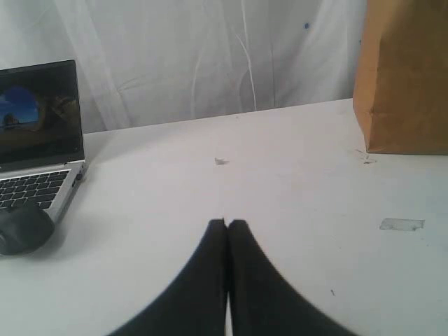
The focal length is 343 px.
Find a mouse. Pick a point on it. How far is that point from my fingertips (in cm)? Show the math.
Where the fingertips would meet: pixel (227, 244), depth ≈ 12.0 cm
Mouse: pixel (21, 227), depth ≈ 44.0 cm
Ahead = object depth - fingertip depth = 44.0 - 12.0 = 32.0 cm
Right of the fingertips ≈ -25.6 cm
Down from the fingertips ≈ 6.3 cm
Total distance = sqrt(ahead^2 + right^2 + down^2) = sqrt(32.0^2 + (-25.6)^2 + 6.3^2) = 41.5 cm
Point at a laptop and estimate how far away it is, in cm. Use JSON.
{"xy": [38, 140], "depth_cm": 63.4}
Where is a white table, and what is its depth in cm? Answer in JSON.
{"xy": [294, 182], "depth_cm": 52.1}
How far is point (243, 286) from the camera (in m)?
0.08
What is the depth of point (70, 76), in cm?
63.4
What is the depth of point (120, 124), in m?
0.87
